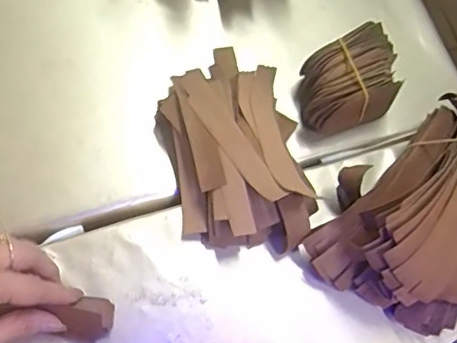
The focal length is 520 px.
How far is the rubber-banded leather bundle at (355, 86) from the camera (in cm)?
42.4
